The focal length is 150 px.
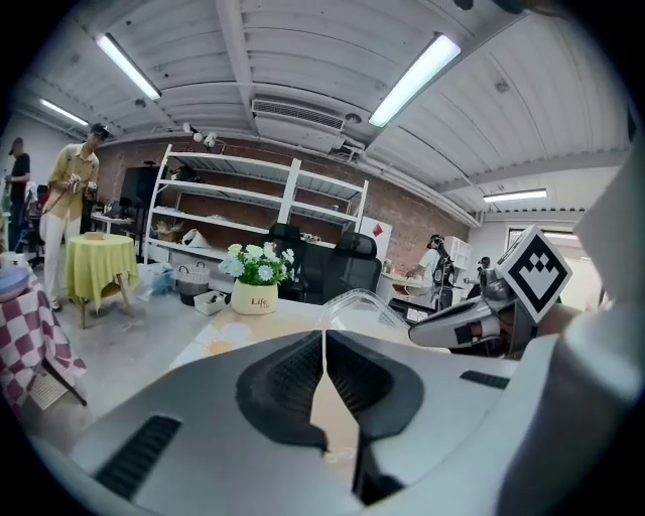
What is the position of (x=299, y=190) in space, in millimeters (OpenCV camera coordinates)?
(-362, -1077, 2351)

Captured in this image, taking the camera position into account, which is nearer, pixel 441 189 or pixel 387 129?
pixel 387 129

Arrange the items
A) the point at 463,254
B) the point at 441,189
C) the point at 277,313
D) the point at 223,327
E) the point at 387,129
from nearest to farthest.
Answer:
the point at 223,327
the point at 277,313
the point at 387,129
the point at 441,189
the point at 463,254

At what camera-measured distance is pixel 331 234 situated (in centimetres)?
252.1

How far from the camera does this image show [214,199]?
2084 mm

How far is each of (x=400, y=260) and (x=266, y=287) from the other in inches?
122.49

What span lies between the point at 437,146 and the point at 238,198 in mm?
3142

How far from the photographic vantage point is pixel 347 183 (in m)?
1.885

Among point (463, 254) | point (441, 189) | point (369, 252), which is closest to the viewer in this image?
point (369, 252)

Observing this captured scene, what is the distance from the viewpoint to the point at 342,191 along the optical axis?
2172 millimetres

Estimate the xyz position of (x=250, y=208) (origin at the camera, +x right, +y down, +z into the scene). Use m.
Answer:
(-1.138, -0.779, 2.231)

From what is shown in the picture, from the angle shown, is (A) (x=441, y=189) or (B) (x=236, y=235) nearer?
(B) (x=236, y=235)

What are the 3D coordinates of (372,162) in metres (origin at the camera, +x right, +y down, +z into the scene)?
(0.803, -1.508, 2.141)

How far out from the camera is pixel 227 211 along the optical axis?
2.156m

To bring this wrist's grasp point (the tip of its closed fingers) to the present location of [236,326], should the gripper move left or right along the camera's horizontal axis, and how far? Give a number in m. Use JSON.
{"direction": "left", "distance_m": 0.192}

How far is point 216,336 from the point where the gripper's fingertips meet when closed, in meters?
0.260

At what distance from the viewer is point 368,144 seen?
205.1 cm

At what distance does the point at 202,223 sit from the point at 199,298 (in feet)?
4.369

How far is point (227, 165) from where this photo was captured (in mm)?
1775

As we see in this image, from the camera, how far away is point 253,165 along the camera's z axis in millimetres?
1711

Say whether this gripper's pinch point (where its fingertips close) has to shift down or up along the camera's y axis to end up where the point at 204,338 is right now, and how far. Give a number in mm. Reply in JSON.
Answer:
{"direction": "down", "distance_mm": 95}

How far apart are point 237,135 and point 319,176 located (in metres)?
1.731

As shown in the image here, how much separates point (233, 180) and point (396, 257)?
3296 millimetres

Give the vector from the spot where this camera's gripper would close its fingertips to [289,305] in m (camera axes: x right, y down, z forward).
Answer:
(-0.110, 0.101, 0.351)

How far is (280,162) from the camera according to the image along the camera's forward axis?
88.41 inches

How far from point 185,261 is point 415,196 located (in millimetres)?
4525
